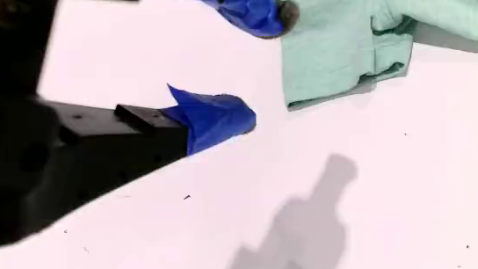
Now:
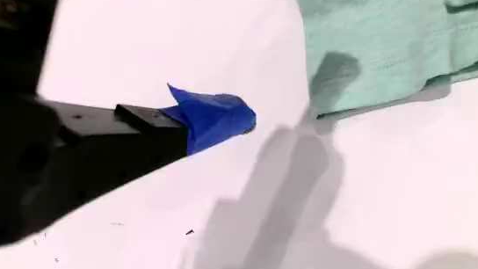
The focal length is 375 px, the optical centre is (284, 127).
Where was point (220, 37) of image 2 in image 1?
[206, 37]
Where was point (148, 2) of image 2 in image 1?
[146, 9]
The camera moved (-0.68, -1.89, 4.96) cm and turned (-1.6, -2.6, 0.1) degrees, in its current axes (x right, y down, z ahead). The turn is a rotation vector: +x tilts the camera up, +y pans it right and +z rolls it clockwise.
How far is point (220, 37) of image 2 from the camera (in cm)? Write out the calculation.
Match in image 1: (206, 37)
Lens distortion: too large to triangulate
Estimated depth ≈ 18.3 cm
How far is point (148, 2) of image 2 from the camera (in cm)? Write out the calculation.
Match in image 1: (146, 9)
Lens distortion: too large to triangulate
Estimated depth ≈ 21.3 cm
